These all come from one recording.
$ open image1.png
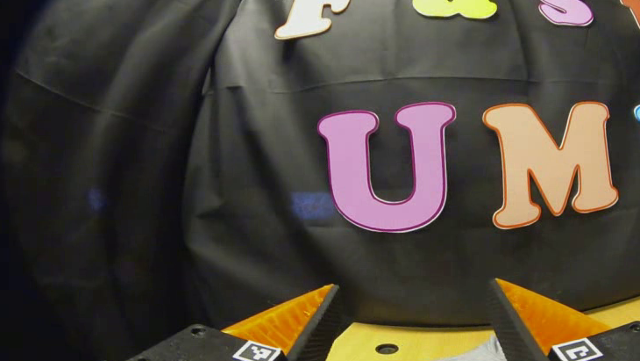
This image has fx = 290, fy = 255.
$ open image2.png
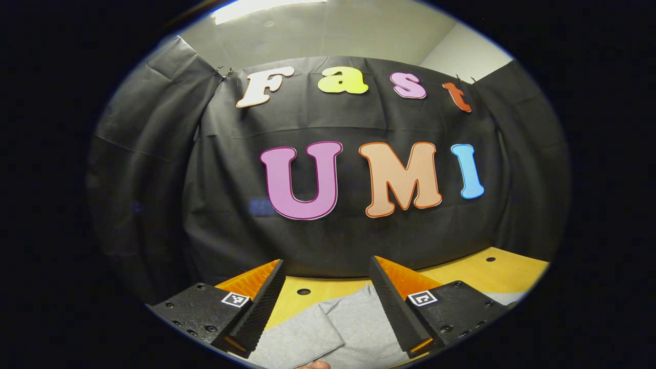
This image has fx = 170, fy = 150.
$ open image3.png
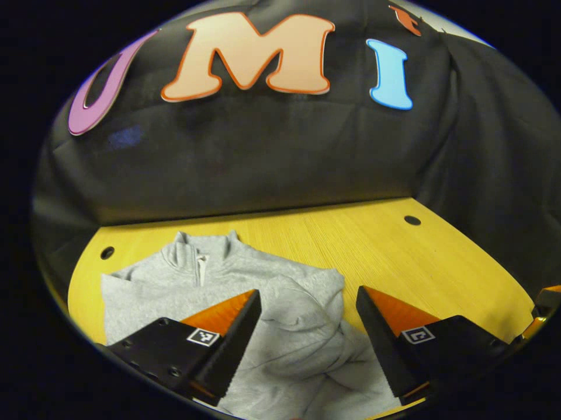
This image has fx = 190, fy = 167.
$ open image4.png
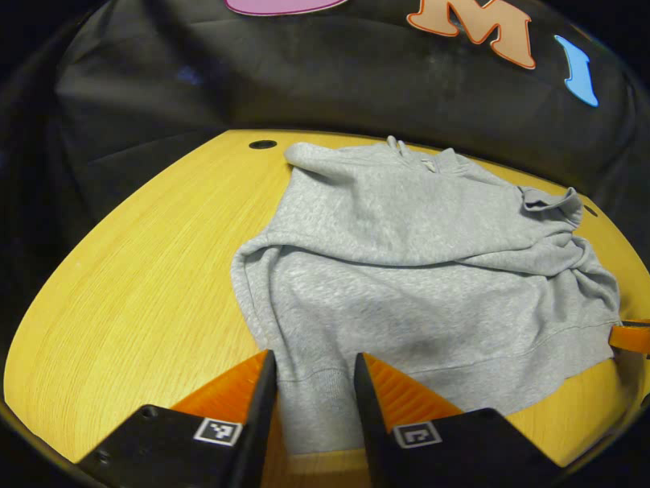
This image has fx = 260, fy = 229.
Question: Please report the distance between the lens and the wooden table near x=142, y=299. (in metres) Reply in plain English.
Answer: From where the picture was taken, the wooden table near x=142, y=299 is about 0.160 m away.

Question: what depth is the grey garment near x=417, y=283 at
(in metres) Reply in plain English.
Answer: The grey garment near x=417, y=283 is at a depth of 0.175 m.

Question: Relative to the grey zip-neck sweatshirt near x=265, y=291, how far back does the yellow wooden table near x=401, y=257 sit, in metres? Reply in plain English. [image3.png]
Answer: Taking the grey zip-neck sweatshirt near x=265, y=291 as the reference, the yellow wooden table near x=401, y=257 is farther away by 0.062 m.

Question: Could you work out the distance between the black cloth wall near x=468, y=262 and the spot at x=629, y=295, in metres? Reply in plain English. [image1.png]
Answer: The distance of the black cloth wall near x=468, y=262 from the spot at x=629, y=295 is about 0.468 m.

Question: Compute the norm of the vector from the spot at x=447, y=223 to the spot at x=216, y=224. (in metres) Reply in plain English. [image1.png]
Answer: The 3D distance between the spot at x=447, y=223 and the spot at x=216, y=224 comes to 0.584 m.

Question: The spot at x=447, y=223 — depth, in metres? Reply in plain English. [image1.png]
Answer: From the lens, the spot at x=447, y=223 is about 0.538 m away.

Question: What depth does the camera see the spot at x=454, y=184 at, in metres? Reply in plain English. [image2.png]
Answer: The spot at x=454, y=184 sits 0.533 m from the camera.

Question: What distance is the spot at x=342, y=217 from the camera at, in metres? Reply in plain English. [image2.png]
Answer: Along the camera's viewing axis, the spot at x=342, y=217 is 0.568 m out.

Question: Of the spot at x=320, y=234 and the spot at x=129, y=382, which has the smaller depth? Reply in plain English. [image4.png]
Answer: Checking the spot at x=320, y=234 against the spot at x=129, y=382, the one with less depth is the spot at x=129, y=382.

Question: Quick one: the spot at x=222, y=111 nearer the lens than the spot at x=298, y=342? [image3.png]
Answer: no

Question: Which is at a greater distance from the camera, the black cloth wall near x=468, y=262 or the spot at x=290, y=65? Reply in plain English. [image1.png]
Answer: Between the black cloth wall near x=468, y=262 and the spot at x=290, y=65, the greater distance from the camera belongs to the spot at x=290, y=65.

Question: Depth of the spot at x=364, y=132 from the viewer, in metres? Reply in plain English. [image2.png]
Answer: From where the picture was taken, the spot at x=364, y=132 is about 0.600 m away.

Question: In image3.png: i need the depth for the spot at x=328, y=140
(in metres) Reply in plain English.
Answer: The scene depth at the spot at x=328, y=140 is 0.370 m.

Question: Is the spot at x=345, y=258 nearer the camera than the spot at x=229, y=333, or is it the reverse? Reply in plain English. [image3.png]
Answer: Looking at the spot at x=345, y=258 and the spot at x=229, y=333, the camera sits closer to the spot at x=229, y=333.

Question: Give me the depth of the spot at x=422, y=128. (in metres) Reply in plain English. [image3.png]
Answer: The z-distance from the camera to the spot at x=422, y=128 is 0.360 m.

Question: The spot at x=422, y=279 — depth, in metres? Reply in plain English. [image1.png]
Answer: From where the picture was taken, the spot at x=422, y=279 is about 0.566 m away.

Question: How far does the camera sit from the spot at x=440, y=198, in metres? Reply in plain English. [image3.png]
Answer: The spot at x=440, y=198 appears at a camera distance of 0.449 m.

